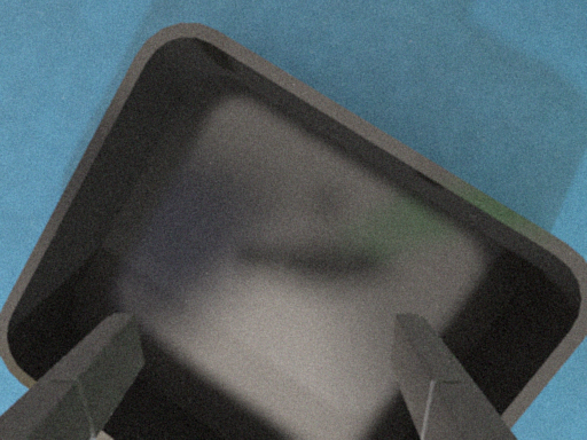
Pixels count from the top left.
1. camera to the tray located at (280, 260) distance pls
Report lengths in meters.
0.177 m
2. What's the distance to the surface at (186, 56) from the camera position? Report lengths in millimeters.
151 mm
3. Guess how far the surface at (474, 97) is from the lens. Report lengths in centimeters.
16.2 cm
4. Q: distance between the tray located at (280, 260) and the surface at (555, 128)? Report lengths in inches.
6.8 in
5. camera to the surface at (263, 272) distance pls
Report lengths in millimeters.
179 mm
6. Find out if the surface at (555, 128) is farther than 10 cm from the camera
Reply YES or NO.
YES
